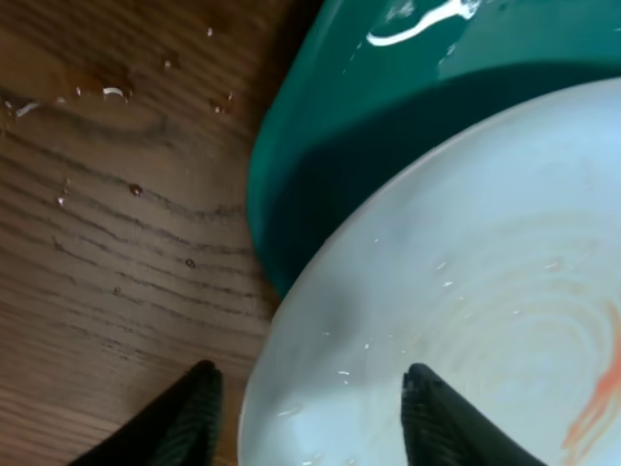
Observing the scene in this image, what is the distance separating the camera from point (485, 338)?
140 millimetres

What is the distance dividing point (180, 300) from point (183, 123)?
0.06 metres

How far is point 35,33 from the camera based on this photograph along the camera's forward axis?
0.09m

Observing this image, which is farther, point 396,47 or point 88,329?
point 88,329

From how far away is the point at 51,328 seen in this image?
13.2cm

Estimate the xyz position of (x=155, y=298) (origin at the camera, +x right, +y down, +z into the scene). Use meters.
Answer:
(-0.048, 0.020, 0.130)

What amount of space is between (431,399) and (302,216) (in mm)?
60

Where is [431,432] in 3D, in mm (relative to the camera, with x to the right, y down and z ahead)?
(22, 36, 75)

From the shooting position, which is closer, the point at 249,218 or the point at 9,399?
the point at 249,218

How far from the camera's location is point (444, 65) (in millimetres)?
104

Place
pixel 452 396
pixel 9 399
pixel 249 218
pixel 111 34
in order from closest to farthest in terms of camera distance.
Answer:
pixel 452 396 < pixel 111 34 < pixel 249 218 < pixel 9 399

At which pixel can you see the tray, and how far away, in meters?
[544,40], 0.103 meters

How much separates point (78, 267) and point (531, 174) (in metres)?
0.13

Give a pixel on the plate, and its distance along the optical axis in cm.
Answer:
[518, 260], 13.1 cm

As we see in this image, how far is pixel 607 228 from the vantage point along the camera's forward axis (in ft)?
0.43

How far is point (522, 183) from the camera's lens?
0.12 metres

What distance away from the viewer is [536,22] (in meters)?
0.10

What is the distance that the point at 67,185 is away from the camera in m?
0.11

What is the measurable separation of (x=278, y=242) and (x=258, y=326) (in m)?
0.03
